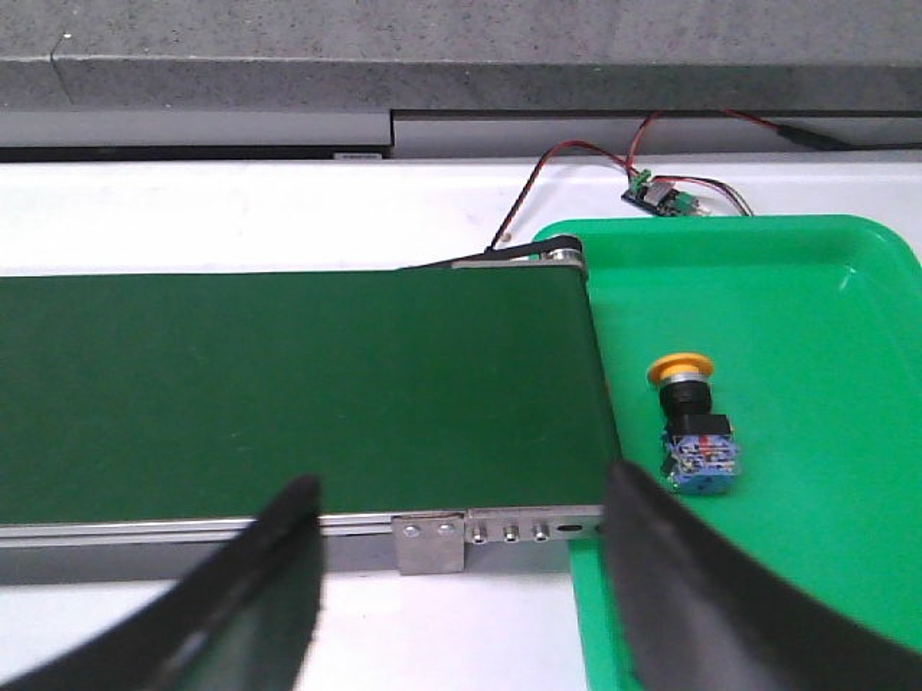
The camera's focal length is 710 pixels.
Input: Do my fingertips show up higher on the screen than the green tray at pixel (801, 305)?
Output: No.
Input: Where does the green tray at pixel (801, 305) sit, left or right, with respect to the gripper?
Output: Right, as far as I can tell.
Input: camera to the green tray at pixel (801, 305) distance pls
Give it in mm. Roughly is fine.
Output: Looks like 482 mm.
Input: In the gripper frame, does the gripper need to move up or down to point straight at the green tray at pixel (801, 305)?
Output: It's down in the gripper's frame.
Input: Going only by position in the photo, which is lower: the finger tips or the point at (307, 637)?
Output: In the photo, the point at (307, 637) appears lower than the finger tips.
